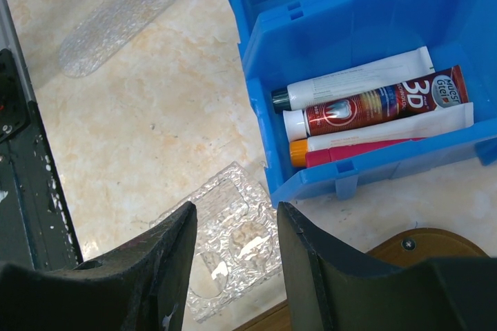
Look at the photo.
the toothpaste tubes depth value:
290 mm
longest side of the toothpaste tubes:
153 mm
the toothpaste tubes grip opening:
32 mm
